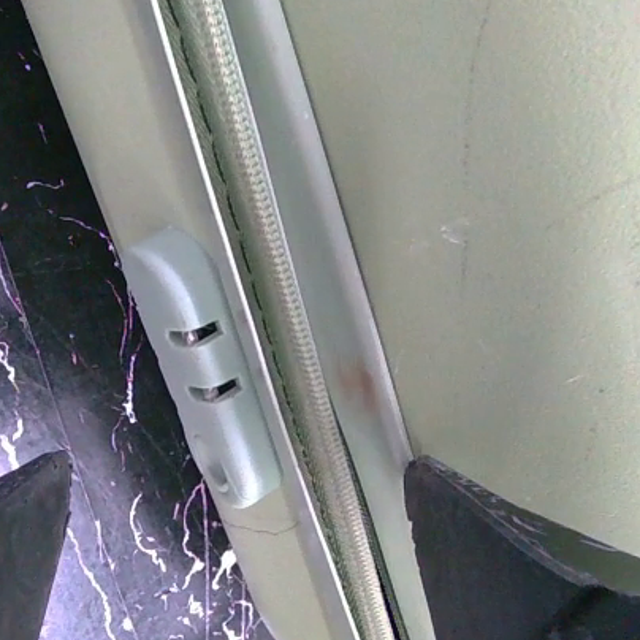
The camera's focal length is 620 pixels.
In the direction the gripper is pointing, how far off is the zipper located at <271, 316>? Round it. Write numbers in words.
two centimetres
